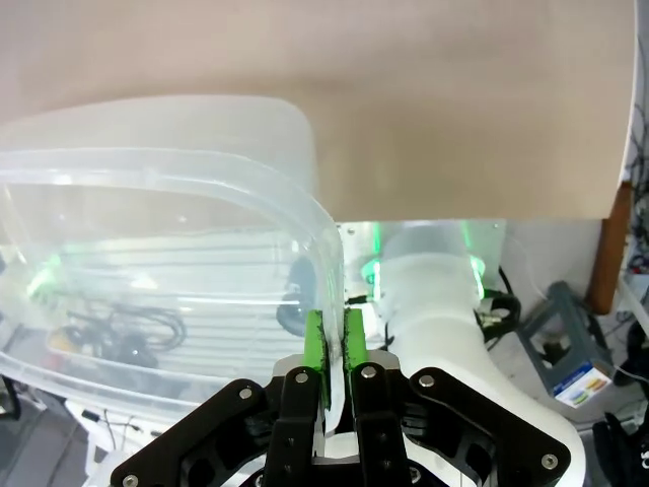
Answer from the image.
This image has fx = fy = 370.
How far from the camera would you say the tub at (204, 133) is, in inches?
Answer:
12.8
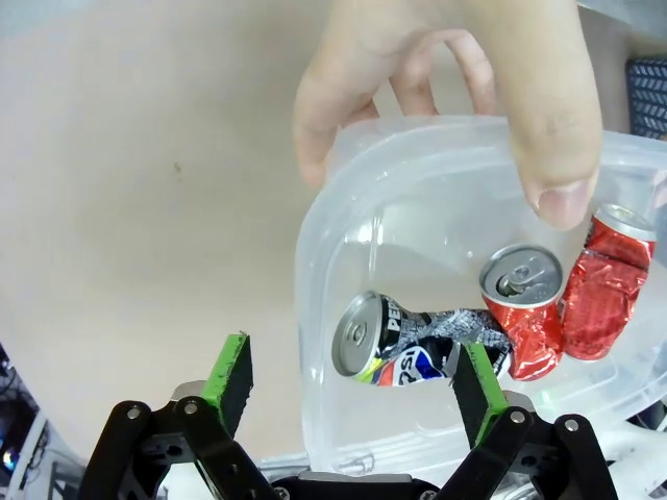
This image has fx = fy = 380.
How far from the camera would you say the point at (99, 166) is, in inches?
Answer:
11.7
